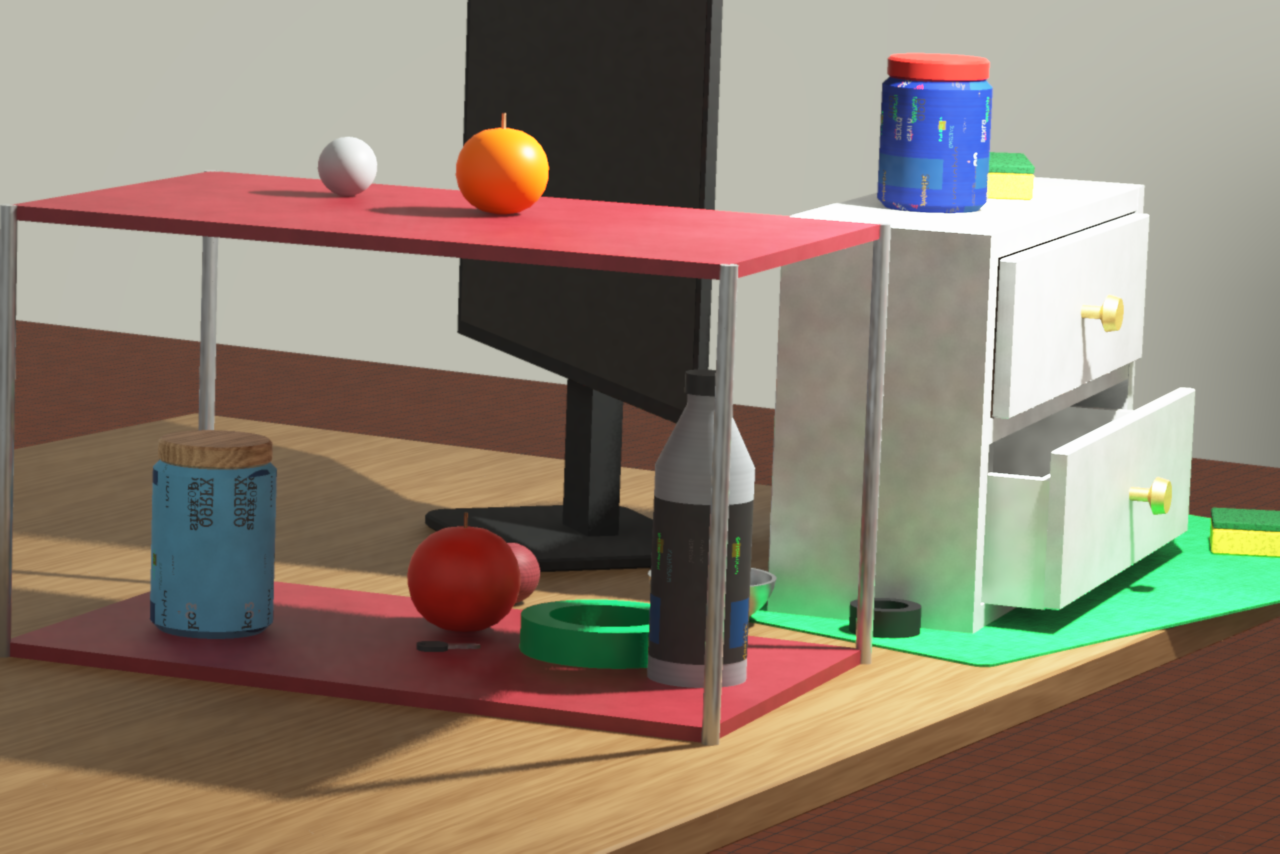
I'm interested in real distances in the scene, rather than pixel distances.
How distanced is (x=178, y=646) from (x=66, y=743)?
257mm

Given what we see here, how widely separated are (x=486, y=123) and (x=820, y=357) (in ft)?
1.74

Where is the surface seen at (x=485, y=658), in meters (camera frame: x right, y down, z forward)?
(-0.102, 0.152, 3.043)

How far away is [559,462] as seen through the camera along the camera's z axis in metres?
3.90

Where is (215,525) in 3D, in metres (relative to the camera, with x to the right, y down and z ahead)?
(-0.281, 0.065, 3.056)

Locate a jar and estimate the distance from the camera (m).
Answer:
(213, 534), 3.057 m

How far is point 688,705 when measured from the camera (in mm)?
2922

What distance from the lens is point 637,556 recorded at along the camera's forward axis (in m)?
3.43

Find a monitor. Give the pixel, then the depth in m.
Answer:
(592, 328), 3.456 m

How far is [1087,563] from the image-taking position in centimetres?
328.5

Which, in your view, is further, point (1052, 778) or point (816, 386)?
point (1052, 778)

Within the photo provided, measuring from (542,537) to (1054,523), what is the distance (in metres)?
0.45

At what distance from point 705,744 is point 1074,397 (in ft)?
2.21

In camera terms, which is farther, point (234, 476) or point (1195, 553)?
point (1195, 553)

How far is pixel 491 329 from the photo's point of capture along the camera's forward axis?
366.4 cm

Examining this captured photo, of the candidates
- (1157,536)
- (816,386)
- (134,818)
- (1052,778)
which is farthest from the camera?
(1052,778)

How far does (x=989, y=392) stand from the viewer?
321.0 centimetres

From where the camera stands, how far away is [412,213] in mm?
3034

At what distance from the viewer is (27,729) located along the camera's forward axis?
2830mm
